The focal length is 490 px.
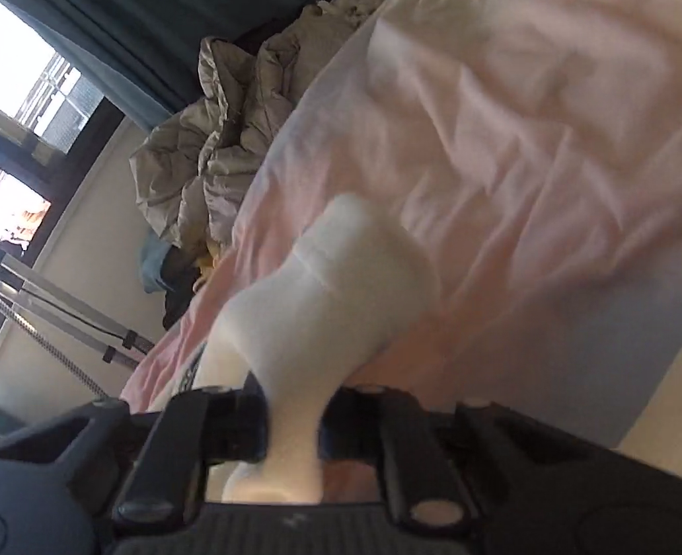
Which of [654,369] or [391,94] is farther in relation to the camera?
[391,94]

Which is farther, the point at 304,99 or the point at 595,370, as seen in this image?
the point at 304,99

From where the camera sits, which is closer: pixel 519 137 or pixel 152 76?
pixel 519 137

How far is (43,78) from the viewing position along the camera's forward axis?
4.334 ft

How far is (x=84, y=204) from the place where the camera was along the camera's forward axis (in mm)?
1362

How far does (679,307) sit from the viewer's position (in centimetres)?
13.5

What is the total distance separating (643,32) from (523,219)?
11.8 centimetres

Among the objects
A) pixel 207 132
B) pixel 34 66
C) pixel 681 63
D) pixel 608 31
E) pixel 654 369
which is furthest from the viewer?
pixel 34 66

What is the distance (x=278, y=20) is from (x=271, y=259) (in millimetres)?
1168

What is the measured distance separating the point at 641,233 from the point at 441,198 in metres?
0.132

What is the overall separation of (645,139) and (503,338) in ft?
0.344

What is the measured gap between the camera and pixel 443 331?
0.218 m

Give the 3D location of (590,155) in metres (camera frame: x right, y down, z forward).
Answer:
(0.110, -0.051, 0.192)

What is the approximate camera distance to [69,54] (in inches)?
43.86

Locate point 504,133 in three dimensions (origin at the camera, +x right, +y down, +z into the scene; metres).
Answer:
(0.088, -0.075, 0.244)

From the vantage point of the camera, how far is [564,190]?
0.197 meters

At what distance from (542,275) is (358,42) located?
33.7 centimetres

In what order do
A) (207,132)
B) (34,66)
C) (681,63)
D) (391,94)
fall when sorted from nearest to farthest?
(681,63) < (391,94) < (207,132) < (34,66)

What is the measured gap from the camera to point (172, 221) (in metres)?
1.086

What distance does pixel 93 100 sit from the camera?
55.30 inches

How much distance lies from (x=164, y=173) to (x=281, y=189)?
0.823m

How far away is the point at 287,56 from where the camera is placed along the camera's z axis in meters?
0.929

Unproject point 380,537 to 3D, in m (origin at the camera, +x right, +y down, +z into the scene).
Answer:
(0.006, 0.032, 0.055)
